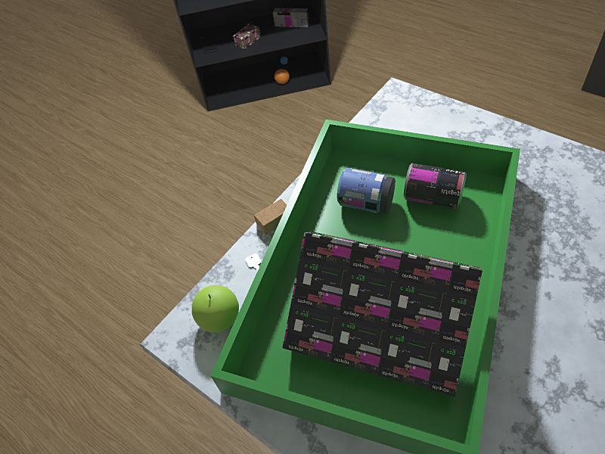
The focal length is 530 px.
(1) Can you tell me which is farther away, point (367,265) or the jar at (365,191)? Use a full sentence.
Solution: Of point (367,265) and the jar at (365,191), the more remote from the camera is the jar at (365,191).
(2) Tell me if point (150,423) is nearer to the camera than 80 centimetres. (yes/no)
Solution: No.
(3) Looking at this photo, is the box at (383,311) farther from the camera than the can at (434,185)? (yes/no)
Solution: No.
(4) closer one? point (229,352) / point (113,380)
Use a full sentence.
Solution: Point (229,352) and point (113,380) differ in depth, and the closer of them is point (229,352).
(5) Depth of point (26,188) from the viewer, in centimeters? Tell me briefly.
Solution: Looking through the camera, point (26,188) is about 257.8 centimetres away.
